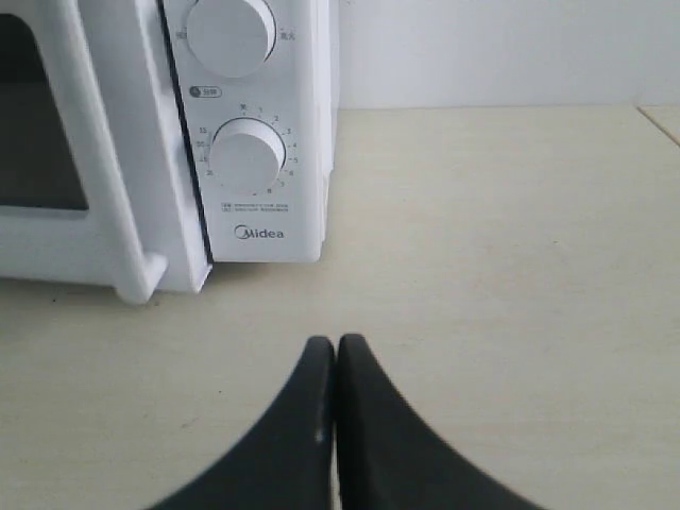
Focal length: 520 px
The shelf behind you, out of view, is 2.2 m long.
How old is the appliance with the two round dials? Can't tell from a photo.
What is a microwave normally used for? Heating food.
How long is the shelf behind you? The shelf behind me is 2.2 m long.
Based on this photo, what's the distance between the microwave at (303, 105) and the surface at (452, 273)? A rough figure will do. 18 cm
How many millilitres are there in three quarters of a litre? There are 750 millilitres in three quarters of a litre.
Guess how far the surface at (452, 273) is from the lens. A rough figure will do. 40 cm
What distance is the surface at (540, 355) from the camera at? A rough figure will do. 34 cm
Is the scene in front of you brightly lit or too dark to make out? Brightly lit.
